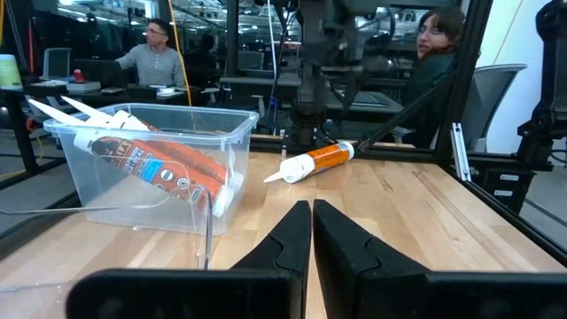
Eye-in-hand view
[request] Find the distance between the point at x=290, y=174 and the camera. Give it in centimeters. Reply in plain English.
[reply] Along the camera's viewing axis, the point at x=290, y=174 is 58.0 cm out.
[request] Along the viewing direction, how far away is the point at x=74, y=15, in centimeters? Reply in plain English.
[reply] The z-distance from the camera to the point at x=74, y=15 is 262.7 cm.
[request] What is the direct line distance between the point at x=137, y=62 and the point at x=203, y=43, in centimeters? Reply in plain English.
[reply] The 3D distance between the point at x=137, y=62 and the point at x=203, y=43 comes to 88.0 cm.
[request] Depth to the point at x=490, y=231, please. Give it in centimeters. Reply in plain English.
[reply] In camera coordinates, the point at x=490, y=231 has a depth of 47.2 cm.
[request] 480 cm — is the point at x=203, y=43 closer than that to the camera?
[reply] yes
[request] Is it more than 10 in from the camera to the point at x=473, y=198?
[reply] yes
